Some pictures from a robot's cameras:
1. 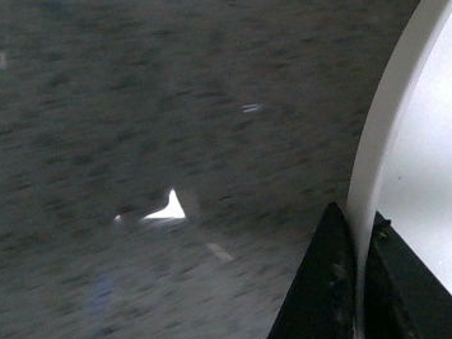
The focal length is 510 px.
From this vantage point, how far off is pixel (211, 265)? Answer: Approx. 147 millimeters
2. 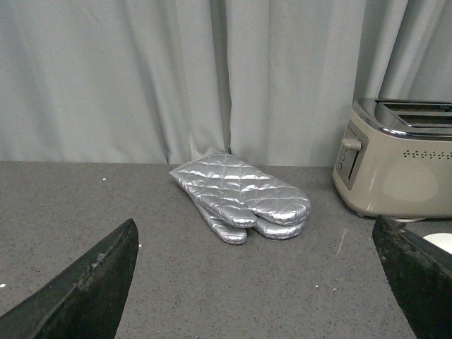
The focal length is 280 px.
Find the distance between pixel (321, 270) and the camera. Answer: Approx. 430 millimeters
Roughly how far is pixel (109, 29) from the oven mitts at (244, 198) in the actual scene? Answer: Approx. 404 millimeters
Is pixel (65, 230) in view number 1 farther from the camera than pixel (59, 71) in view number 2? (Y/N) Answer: N
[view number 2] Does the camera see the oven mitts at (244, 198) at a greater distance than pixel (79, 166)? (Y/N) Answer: N
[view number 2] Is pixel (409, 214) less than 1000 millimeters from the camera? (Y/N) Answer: Y
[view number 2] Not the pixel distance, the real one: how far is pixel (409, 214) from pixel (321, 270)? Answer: Approx. 223 millimeters
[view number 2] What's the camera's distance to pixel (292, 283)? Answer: Approx. 408 millimeters
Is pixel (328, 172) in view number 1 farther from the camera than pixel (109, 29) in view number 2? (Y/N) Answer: N
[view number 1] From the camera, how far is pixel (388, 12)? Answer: Approx. 152 millimeters
